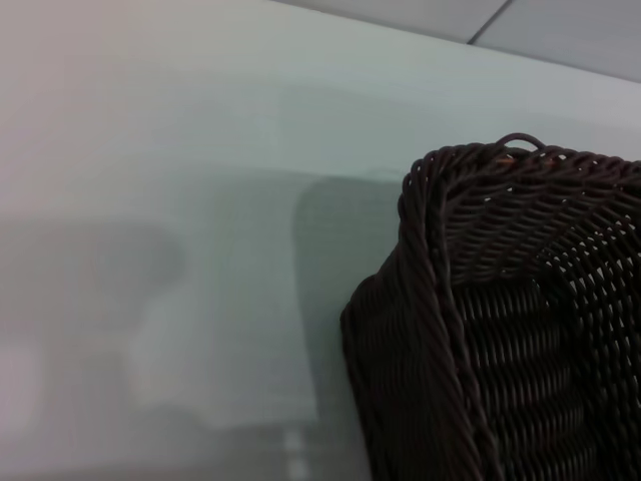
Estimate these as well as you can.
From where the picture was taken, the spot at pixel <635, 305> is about 37.3 cm away.
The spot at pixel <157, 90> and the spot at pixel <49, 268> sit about 12.4 cm from each other.
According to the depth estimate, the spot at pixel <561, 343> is 38.9 cm from the camera.
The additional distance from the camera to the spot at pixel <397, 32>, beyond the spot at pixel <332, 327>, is 12.1 cm.
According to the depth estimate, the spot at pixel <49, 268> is 29.2 cm from the camera.
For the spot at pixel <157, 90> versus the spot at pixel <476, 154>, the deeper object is the spot at pixel <157, 90>.
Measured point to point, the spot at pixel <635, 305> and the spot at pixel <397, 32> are 25.1 cm apart.
